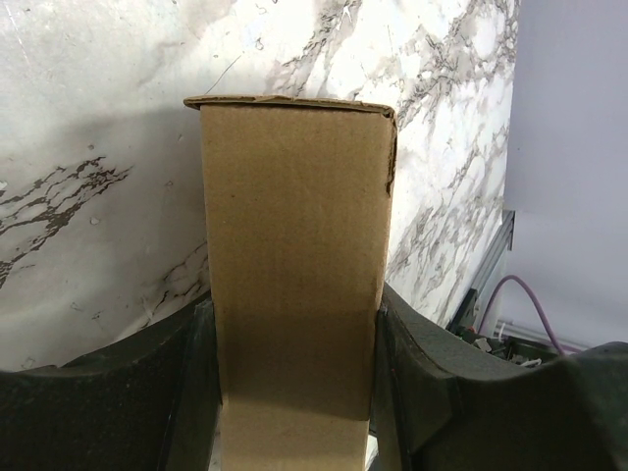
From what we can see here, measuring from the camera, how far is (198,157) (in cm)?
15.3

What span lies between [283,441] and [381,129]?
105 mm

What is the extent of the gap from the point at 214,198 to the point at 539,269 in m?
0.79

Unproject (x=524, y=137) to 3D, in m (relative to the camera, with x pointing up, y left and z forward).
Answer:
(0.164, -0.330, 0.609)

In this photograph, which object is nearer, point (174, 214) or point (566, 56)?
point (174, 214)

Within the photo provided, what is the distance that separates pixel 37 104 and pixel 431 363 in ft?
0.40

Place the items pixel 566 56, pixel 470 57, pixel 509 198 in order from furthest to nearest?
pixel 509 198
pixel 566 56
pixel 470 57

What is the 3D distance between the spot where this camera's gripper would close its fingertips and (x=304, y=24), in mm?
128

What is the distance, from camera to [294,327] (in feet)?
0.37

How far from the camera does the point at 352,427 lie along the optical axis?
0.413 ft

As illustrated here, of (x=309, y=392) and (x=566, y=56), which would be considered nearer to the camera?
(x=309, y=392)

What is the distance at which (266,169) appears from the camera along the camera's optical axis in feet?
0.32

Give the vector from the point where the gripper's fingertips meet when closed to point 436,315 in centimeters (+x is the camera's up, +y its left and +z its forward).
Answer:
(-7.3, -15.2, 32.0)

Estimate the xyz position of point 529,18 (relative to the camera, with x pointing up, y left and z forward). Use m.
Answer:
(0.300, -0.286, 0.513)

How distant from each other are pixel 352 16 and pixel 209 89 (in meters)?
0.11

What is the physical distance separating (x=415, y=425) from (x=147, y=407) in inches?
2.08

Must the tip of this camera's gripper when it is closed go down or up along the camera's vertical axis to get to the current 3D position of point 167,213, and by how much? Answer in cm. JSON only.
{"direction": "up", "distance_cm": 2.9}

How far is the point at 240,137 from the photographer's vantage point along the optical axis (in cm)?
9.6

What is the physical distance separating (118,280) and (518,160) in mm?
660

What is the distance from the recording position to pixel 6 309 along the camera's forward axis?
111mm

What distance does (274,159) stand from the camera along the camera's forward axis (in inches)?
3.84

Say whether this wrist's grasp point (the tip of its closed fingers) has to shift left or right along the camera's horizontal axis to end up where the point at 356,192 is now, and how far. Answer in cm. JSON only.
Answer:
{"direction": "right", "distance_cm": 1.7}

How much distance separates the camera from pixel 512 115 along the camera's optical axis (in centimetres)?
59.6

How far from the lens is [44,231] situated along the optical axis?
0.12 metres

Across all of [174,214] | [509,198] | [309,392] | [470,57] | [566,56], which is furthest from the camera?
[509,198]

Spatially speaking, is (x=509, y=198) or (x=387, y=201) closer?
(x=387, y=201)

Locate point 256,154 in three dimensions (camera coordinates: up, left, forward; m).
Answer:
(0.022, 0.015, 0.097)
